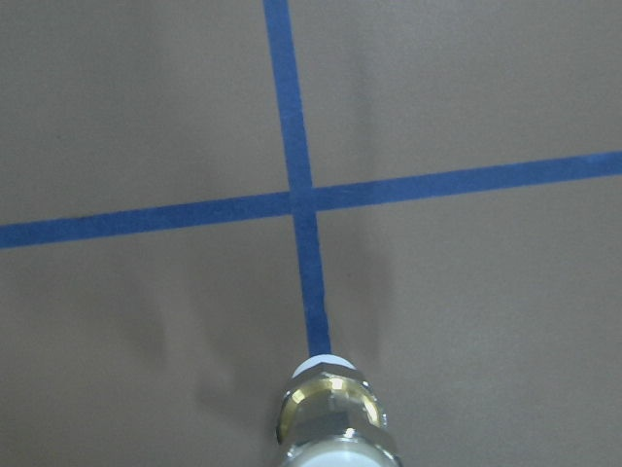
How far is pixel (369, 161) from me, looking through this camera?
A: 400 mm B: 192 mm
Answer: B
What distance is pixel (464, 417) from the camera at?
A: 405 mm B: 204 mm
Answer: B
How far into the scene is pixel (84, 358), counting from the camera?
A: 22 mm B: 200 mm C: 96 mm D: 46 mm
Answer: B
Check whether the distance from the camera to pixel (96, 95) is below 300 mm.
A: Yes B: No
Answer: A
